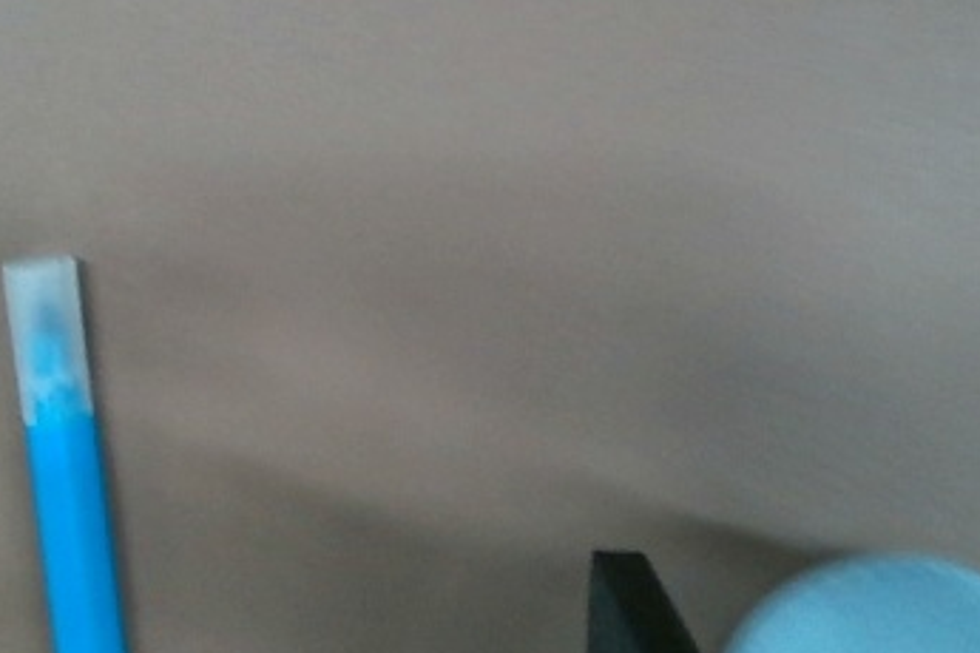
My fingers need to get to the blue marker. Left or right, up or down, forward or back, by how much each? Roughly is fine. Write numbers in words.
Fifty-one millimetres to the left; forty-two millimetres down; seventy-eight millimetres forward

